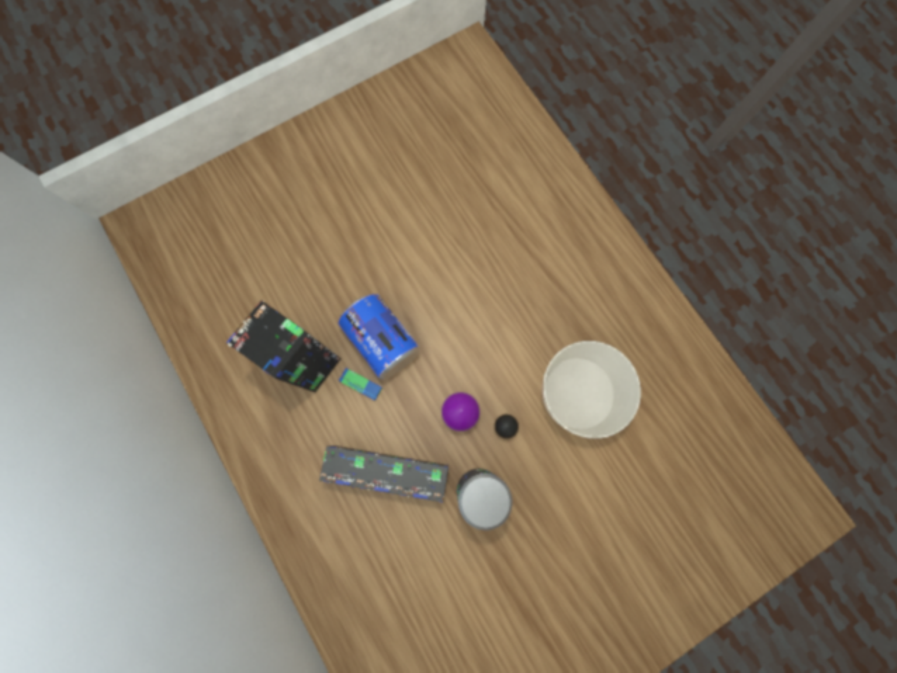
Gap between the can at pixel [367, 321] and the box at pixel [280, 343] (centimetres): 2.9
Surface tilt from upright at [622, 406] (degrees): 11
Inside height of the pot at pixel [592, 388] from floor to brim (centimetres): 7.0
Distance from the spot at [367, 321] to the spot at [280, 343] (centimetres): 14.5
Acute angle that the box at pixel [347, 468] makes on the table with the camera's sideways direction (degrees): 10
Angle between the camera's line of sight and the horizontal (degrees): 78
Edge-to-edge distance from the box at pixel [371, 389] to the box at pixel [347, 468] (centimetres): 7.4
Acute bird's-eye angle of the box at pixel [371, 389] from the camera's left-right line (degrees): 28
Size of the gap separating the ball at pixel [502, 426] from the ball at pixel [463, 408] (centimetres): 2.5
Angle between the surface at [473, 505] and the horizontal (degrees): 0
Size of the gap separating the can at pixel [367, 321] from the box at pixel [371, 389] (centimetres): 1.5
